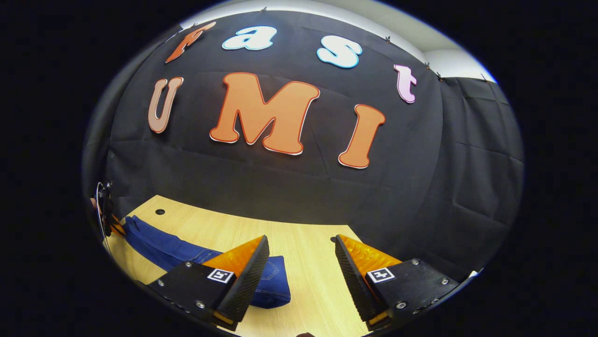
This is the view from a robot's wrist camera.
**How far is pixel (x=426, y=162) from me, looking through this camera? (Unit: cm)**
~64.1 cm.

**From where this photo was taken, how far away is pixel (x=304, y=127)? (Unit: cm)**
~48.0 cm.

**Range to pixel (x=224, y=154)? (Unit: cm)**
~48.0 cm.

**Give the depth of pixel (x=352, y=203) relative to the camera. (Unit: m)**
~0.667 m.

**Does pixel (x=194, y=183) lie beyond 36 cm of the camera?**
Yes.

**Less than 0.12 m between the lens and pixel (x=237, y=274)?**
Yes.

